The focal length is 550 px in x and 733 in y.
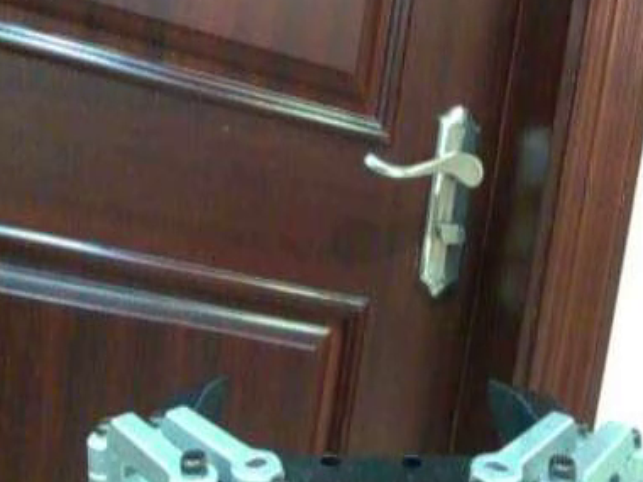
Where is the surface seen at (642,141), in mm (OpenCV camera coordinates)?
(293, -69, 496)

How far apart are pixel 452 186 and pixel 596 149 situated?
0.471ft

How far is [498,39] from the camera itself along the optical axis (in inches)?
23.02

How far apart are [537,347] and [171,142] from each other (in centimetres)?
38.1

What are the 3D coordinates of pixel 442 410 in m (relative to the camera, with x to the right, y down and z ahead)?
(0.135, 0.140, 0.620)

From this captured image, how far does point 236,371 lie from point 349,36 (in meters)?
0.283

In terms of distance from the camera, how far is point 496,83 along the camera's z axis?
0.589 meters

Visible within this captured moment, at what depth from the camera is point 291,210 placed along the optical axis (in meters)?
0.570

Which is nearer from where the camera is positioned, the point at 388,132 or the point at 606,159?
the point at 606,159

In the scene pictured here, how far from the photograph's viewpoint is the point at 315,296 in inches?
22.93

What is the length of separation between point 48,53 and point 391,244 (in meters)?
0.365

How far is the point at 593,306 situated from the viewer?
51.2 centimetres

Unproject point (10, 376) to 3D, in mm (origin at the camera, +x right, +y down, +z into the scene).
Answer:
(-300, 97, 544)

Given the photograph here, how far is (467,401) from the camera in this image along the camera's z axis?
1.976 feet

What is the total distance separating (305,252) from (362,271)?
0.064 metres

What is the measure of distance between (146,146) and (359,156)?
21.3 cm

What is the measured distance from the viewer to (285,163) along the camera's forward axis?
564mm

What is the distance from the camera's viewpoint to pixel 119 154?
53.8 centimetres

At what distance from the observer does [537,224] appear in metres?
0.531
